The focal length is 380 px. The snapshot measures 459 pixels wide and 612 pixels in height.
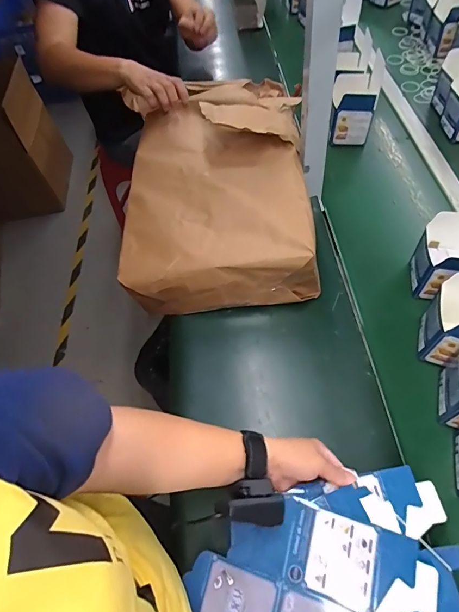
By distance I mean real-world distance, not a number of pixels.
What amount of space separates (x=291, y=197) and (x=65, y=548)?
0.535 m

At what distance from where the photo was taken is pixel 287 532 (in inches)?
17.50

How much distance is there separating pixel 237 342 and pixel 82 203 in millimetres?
1448

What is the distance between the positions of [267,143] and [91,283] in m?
1.095

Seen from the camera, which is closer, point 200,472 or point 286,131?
point 200,472

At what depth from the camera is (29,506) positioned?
0.678 ft

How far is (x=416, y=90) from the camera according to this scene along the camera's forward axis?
2.905ft

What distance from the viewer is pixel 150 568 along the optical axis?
0.367 meters

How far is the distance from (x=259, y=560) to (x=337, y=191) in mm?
641

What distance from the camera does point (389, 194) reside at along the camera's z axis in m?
0.742

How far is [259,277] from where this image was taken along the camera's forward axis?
588 mm

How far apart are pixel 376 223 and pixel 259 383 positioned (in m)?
0.386

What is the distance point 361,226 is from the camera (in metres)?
0.718

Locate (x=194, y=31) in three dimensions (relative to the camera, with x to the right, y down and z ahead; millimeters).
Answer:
(-75, -588, 756)

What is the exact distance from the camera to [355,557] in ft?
1.390

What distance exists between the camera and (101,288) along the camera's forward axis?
1.531 m

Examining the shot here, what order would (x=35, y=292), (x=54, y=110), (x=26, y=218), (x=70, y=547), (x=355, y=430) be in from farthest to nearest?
1. (x=54, y=110)
2. (x=26, y=218)
3. (x=35, y=292)
4. (x=355, y=430)
5. (x=70, y=547)

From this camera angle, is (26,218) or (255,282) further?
(26,218)

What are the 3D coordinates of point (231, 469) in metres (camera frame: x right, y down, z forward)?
(0.002, 0.174, 0.425)

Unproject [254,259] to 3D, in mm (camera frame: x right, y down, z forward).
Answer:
(38, -71, 566)

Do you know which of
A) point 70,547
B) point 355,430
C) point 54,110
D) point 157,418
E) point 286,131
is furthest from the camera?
point 54,110

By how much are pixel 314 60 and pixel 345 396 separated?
19.47 inches
